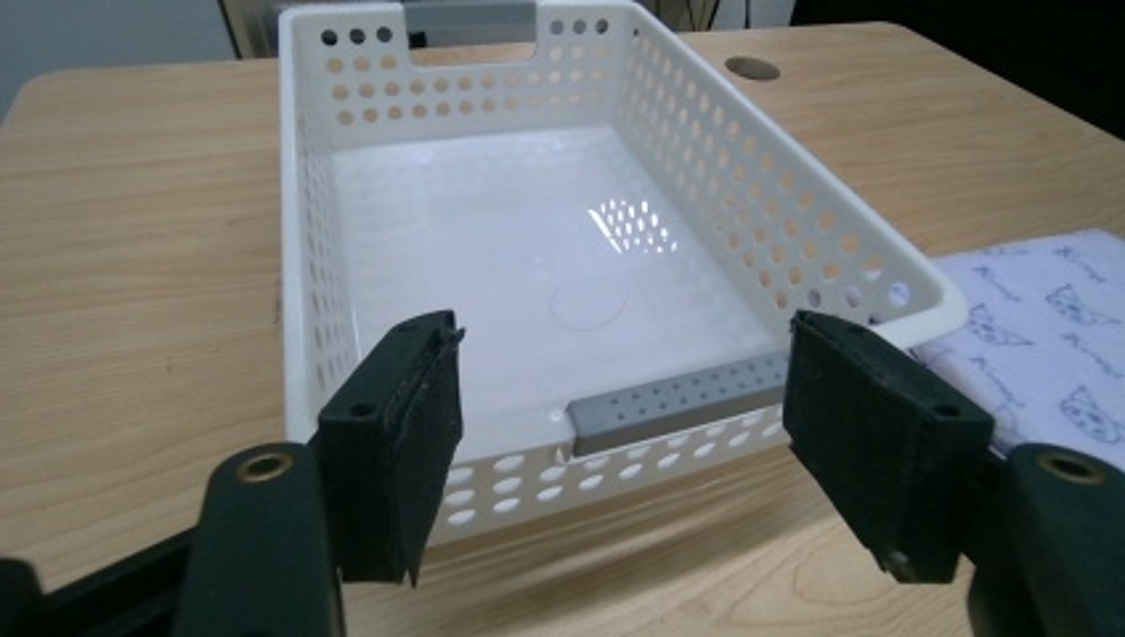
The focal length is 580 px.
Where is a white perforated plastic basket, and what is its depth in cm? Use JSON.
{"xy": [563, 192], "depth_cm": 35.1}
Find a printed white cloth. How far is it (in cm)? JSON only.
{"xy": [1033, 359], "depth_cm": 25.2}
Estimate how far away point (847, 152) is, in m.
0.42
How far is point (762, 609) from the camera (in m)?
0.20
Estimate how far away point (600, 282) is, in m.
0.30
